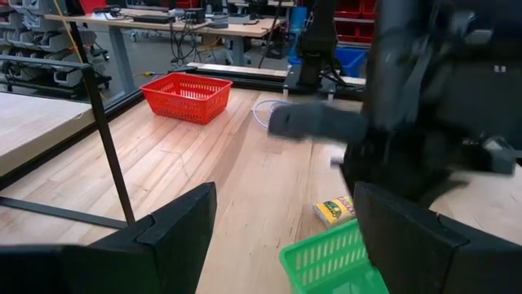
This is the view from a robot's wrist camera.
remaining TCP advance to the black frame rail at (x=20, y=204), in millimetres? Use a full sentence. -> Moving straight along its axis, the tool tip reaches the level of the black frame rail at (x=20, y=204) after 183mm.
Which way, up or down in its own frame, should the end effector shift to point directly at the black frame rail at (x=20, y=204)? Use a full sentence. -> In the gripper frame, the vertical direction toward the black frame rail at (x=20, y=204) is down.
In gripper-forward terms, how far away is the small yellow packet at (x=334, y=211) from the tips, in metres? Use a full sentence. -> Projected onto the approach axis, the distance from the fingertips to the small yellow packet at (x=334, y=211) comes to 0.164m.
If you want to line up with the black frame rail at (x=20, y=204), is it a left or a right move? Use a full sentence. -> To bring the tool in line with the black frame rail at (x=20, y=204), nudge it left.
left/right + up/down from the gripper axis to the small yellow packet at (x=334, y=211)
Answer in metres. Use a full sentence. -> The in-plane displacement from the gripper axis to the small yellow packet at (x=334, y=211) amounts to 0.071m right and 0.114m down.
